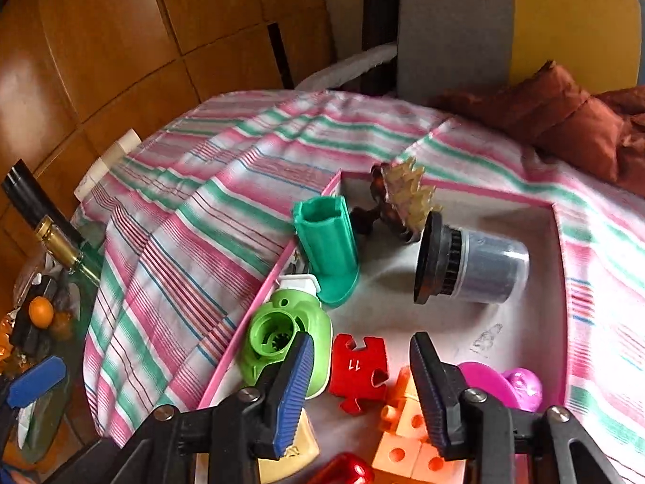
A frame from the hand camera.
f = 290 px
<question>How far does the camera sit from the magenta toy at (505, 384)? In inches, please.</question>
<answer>Approx. 4.2 inches.</answer>
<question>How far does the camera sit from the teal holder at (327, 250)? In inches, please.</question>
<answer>Approx. 7.5 inches.</answer>
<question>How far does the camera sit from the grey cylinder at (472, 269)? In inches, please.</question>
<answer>Approx. 6.1 inches.</answer>
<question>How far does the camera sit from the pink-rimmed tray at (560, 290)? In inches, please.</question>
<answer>Approx. 6.0 inches.</answer>
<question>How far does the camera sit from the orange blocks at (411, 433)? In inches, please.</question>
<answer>Approx. 4.9 inches.</answer>
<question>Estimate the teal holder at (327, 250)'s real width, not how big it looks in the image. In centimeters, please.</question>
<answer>Approx. 3.6 centimeters.</answer>
